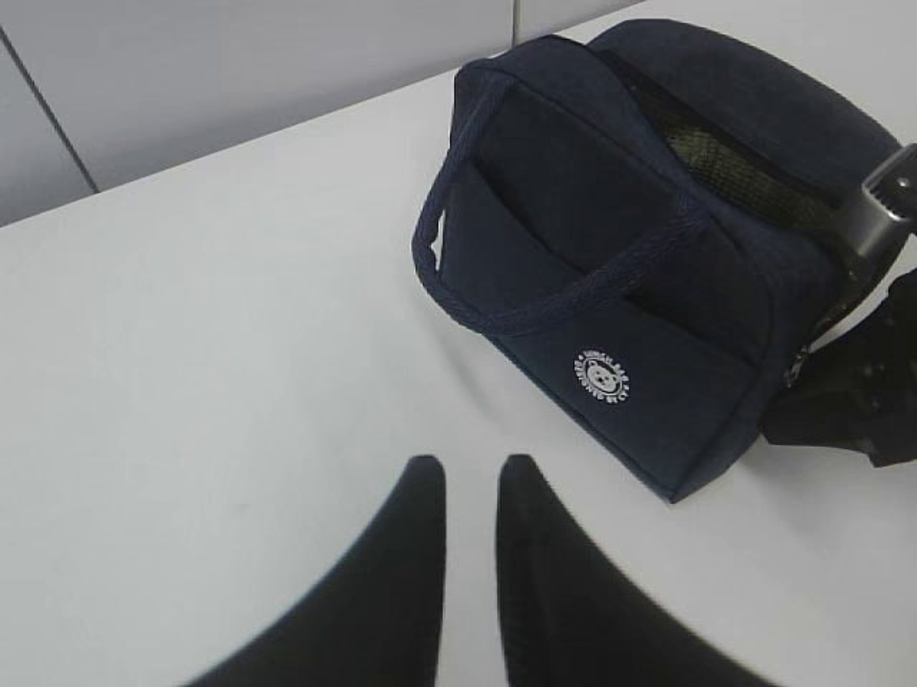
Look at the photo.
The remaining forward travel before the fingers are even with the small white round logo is 24.3 centimetres.
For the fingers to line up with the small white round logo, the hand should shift 7.6 centimetres right.
